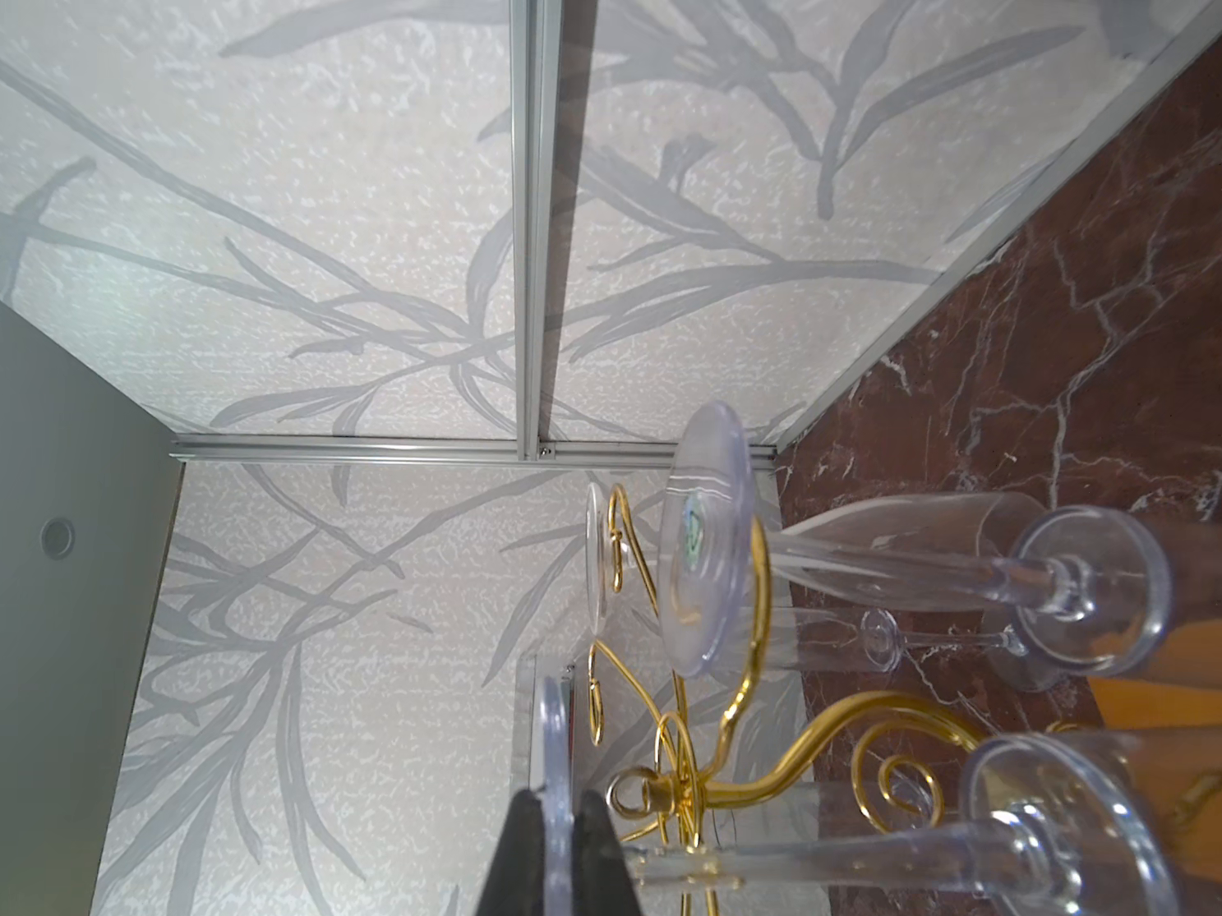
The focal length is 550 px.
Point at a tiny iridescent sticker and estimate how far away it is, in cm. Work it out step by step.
Position in the image: (694, 504)
Edge pixels: (693, 491), (693, 570)
Span in the image = 570 - 491 = 79 px
True span ≈ 2.1 cm
Distance = focal length × true span / span in the image = 550 × 2.1 / 79 = 14.6 cm
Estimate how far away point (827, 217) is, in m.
0.483
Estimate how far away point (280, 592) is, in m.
0.836
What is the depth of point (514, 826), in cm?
8.3
